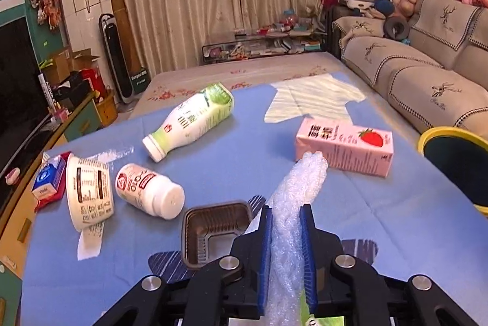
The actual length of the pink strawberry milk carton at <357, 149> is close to 11.8 centimetres.
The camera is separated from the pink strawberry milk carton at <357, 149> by 28.4 centimetres.
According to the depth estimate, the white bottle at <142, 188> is 23.5 centimetres from the camera.
